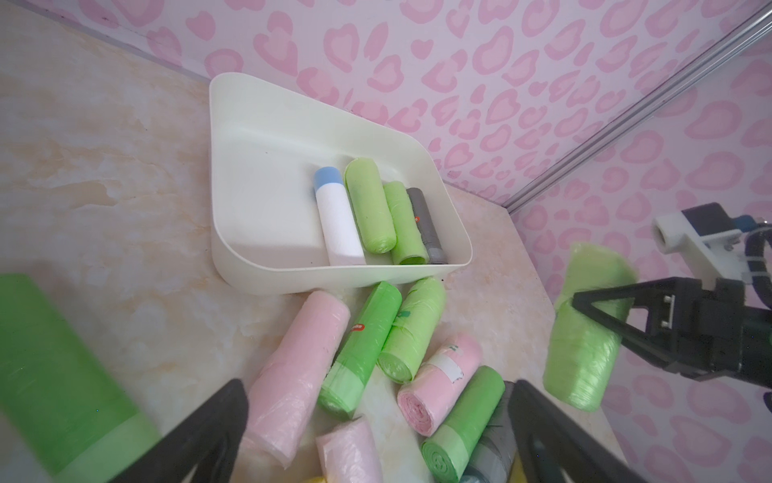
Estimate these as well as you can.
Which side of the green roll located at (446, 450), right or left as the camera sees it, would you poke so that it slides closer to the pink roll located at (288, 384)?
right
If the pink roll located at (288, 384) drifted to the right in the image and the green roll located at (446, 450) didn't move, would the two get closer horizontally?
yes
